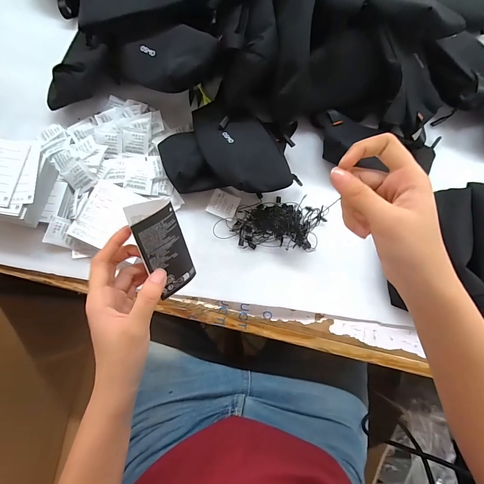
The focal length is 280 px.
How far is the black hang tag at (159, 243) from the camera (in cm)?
26.8
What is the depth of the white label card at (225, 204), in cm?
42.3
